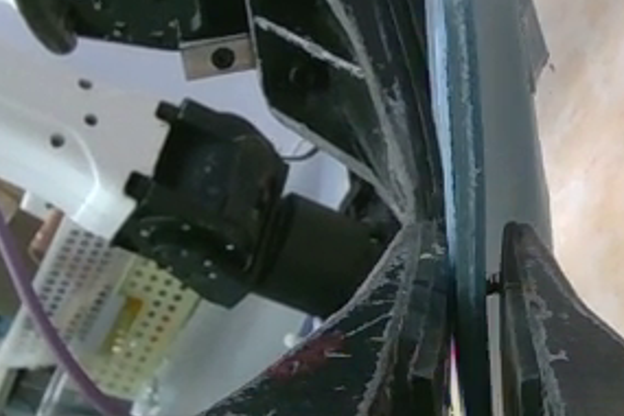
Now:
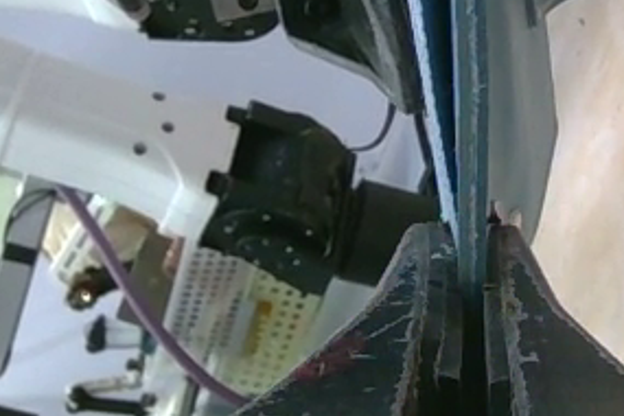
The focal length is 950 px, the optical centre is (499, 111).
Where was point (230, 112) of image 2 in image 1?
[162, 109]
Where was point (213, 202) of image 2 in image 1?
[131, 205]
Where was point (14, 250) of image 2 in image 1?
out of view
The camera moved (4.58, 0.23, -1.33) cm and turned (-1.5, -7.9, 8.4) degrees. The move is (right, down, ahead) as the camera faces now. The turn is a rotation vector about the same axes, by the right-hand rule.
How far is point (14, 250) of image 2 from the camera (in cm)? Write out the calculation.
In image 1: out of view, so can't triangulate
Depth by eye ≈ 88.6 cm
